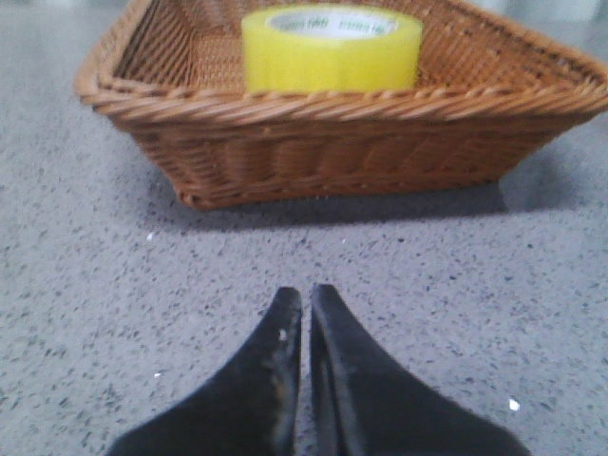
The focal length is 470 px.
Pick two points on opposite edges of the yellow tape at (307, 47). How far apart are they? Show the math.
Real size ≈ 10.5 cm
Edge pixels: (243, 49), (419, 46)
Size in pixels = √((419 - 243)² + (49 - 46)²) = 176 px
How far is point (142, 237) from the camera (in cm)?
20.6
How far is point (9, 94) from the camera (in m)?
0.325
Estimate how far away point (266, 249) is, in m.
0.205
